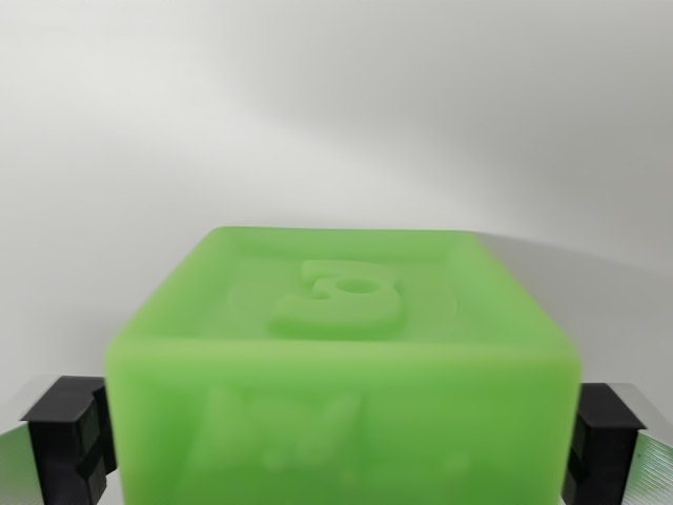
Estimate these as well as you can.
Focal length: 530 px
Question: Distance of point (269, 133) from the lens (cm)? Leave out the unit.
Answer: 10.6

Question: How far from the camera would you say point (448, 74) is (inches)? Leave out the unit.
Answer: 4.1

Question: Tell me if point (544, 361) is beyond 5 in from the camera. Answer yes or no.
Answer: no

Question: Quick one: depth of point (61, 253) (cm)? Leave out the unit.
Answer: 11.4

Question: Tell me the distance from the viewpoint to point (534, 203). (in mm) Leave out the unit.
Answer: 110

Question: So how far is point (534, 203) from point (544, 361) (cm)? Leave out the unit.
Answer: 5.4

